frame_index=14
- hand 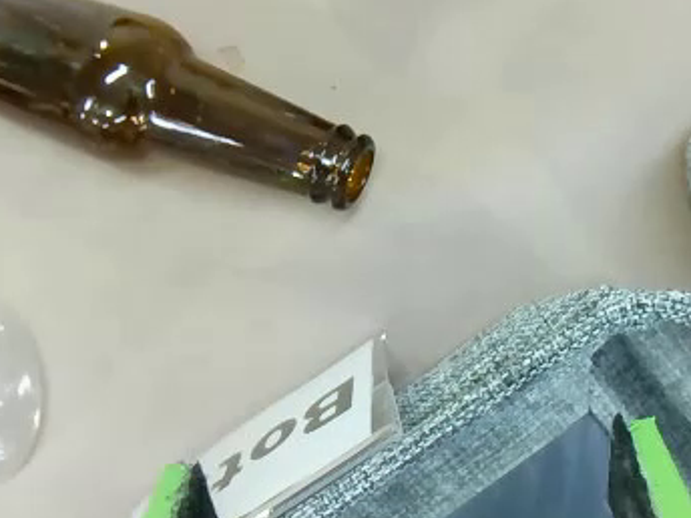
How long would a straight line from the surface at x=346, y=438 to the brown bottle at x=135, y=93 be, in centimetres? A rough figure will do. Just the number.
13

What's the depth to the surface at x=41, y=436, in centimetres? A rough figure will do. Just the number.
27

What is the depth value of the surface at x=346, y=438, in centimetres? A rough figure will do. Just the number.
18

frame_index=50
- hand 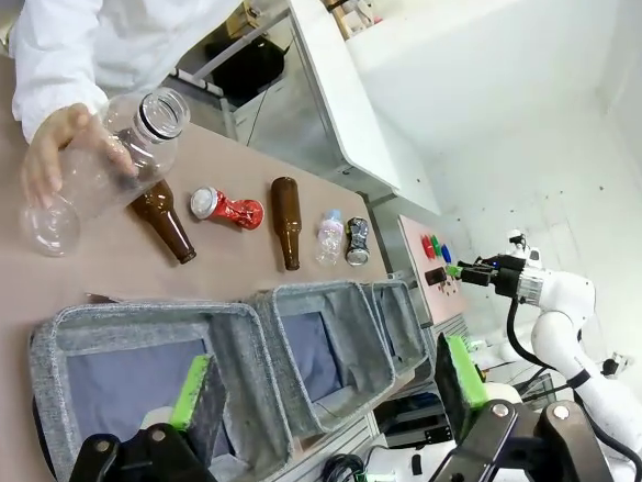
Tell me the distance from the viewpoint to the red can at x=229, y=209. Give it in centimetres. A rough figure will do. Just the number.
60

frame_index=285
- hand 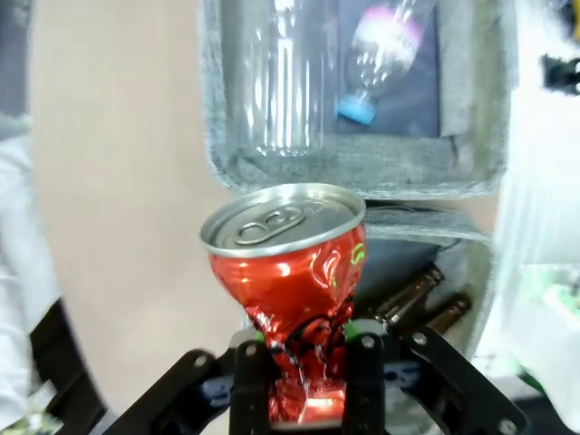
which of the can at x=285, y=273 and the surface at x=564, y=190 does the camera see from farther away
surface at x=564, y=190

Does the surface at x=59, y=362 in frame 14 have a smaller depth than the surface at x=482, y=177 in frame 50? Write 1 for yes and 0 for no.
1

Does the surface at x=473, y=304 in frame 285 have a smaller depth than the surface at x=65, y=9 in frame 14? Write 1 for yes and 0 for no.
0

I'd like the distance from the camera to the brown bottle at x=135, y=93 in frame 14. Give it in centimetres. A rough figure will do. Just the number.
23

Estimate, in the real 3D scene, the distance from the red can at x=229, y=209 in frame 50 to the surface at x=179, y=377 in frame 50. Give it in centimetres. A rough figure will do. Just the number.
27

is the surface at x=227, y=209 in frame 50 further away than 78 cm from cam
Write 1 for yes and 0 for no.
0

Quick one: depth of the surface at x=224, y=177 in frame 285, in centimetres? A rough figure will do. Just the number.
25

